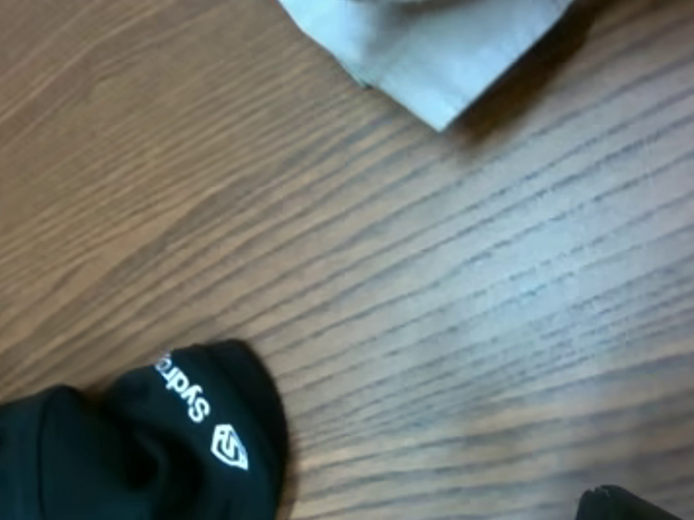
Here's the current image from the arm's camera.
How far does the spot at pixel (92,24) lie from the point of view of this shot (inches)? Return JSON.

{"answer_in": 12.3}

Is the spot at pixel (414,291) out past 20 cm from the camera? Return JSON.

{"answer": true}

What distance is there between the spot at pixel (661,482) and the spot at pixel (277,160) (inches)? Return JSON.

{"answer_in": 7.1}

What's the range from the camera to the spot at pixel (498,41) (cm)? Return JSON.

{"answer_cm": 19.4}

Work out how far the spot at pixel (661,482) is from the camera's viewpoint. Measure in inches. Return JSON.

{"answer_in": 8.3}

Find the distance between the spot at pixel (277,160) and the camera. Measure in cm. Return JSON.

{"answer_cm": 26.8}

